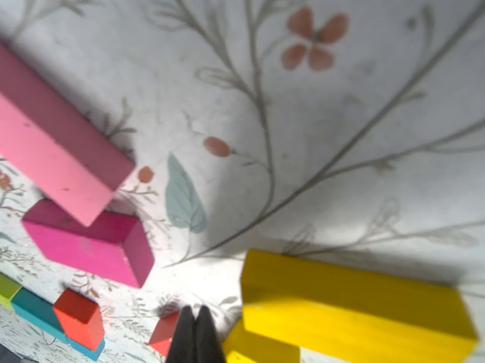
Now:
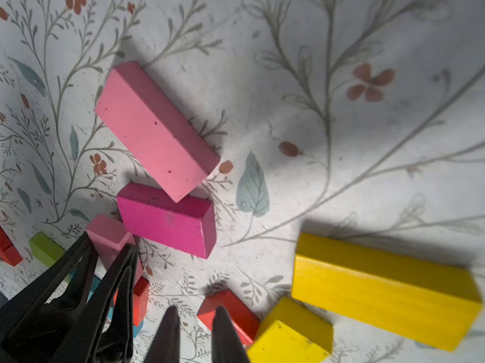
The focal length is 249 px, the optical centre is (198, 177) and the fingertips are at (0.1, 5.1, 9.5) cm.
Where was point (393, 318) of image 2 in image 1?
[367, 353]
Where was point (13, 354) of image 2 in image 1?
out of view
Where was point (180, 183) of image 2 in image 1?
[83, 203]
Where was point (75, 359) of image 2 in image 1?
out of view
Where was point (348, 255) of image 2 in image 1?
[306, 278]
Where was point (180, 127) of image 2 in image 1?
[69, 126]
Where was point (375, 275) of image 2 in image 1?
[340, 306]
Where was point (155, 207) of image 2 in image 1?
[66, 232]
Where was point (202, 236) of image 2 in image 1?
[128, 265]
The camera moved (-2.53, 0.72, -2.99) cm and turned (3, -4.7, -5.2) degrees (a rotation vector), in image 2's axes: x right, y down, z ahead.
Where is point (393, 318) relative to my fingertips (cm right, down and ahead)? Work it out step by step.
In image 1: (367, 353)
Lens distortion: small
With the camera's turn undone = (367, 353) rotated by (-3, 4.7, 5.2) degrees = (387, 403)
Disparity in y = 403 - 318 = 85 px
Pixels from centre = 403 - 177 = 226 px
Depth = (focal length × move down - pixels from centre × move ahead) / disparity = (249 × 0.72 - 226 × (-2.99)) / 85 = (179.28 - (-675.74)) / 85 = 855.02 / 85 = 10.1 cm
Right of the camera ≈ 8.0 cm
Down from the camera ≈ 5.3 cm
Offset = (right, down, depth) - fingertips = (8.0, 5.3, 10.1) - (0.1, 5.1, 9.5) = (7.9, 0.2, 0.6) cm
If I closed now, would that point be between the fingertips? no
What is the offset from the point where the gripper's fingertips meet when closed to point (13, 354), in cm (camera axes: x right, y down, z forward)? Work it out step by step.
In image 1: out of view, so can't triangulate
Estimated depth ≈ 13.2 cm
Right of the camera ≈ -9.8 cm
Down from the camera ≈ 8.8 cm
Offset = (right, down, depth) - fingertips = (-9.8, 8.8, 13.2) - (0.1, 5.1, 9.5) = (-9.9, 3.7, 3.7) cm
If I closed now, would that point be between the fingertips? no
